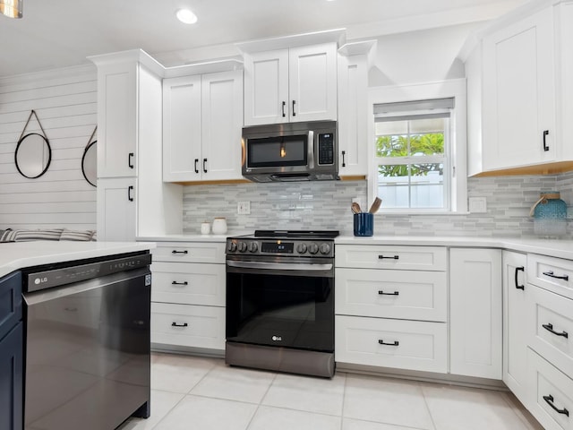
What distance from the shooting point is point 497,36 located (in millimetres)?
2102

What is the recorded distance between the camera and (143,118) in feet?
8.74

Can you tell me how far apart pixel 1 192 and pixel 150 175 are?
2.40m

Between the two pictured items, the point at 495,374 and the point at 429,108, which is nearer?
the point at 495,374

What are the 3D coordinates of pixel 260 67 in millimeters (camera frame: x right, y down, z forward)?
(-211, -1215, 2594)

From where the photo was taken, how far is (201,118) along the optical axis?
277 cm

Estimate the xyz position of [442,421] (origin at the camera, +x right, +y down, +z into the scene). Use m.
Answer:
(0.83, 1.09, 1.67)

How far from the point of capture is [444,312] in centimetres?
200

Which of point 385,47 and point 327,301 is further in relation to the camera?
point 385,47

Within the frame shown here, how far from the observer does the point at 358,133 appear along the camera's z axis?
7.89 feet

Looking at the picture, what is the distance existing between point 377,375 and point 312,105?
2039 millimetres

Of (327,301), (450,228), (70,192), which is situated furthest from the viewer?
(70,192)

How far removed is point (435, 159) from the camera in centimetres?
269

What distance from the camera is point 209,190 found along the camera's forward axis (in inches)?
122

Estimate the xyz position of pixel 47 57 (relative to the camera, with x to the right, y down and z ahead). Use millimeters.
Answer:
(-2508, -1652, 3305)

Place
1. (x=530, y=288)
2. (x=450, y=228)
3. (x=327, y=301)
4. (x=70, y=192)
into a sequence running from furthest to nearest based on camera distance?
(x=70, y=192) → (x=450, y=228) → (x=327, y=301) → (x=530, y=288)

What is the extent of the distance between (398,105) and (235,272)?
1.95 m

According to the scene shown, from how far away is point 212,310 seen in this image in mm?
2375

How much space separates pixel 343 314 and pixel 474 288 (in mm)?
837

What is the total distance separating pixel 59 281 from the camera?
3.84ft

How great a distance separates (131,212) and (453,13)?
3.07 m

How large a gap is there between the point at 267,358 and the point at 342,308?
0.64m
